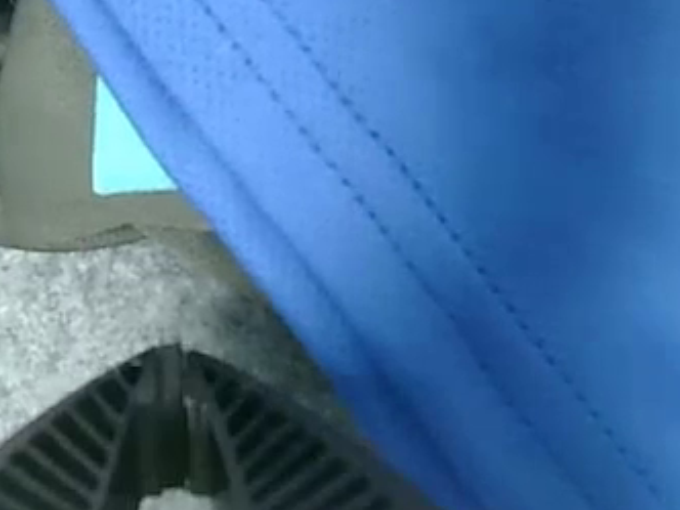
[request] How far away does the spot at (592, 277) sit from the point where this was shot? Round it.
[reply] 5 inches
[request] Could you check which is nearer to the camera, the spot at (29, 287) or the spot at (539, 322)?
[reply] the spot at (539, 322)
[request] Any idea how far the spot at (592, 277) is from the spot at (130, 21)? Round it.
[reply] 3 inches
